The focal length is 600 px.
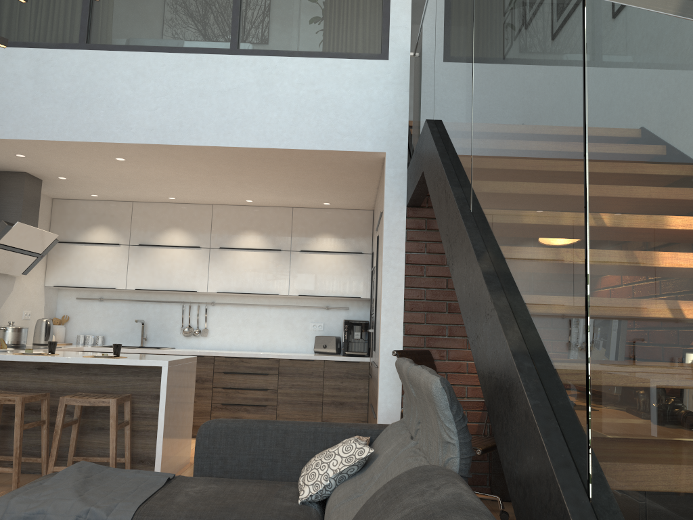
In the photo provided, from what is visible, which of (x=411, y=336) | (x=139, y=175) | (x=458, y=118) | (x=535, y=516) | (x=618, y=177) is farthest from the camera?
(x=139, y=175)

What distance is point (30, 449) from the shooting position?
4328mm

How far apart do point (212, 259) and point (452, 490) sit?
5.35 m

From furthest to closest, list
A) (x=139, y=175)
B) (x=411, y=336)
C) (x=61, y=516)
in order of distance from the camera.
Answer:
(x=139, y=175)
(x=411, y=336)
(x=61, y=516)

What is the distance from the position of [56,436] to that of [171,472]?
0.85m

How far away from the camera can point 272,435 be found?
2.85 metres

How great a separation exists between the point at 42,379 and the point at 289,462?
2.50m

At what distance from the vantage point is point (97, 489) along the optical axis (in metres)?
2.38

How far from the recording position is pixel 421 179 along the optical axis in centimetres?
355

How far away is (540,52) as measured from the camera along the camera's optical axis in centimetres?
141

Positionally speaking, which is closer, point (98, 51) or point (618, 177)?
point (618, 177)

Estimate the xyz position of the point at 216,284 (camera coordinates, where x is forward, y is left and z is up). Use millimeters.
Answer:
(6331, 1374, -261)

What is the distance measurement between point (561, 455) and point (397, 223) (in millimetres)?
3225

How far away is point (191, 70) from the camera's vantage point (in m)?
4.43

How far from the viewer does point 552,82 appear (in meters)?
1.32

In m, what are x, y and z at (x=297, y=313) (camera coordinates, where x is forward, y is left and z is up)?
(6.61, 0.54, -0.59)

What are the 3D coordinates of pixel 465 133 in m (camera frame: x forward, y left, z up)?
(2.33, -0.46, 0.49)

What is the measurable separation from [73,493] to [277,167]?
3.12 meters

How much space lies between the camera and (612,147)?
999mm

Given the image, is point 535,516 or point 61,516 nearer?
point 535,516

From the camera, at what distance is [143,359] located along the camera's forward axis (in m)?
4.28

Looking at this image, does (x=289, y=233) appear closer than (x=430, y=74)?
No

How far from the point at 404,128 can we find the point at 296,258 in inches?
94.3
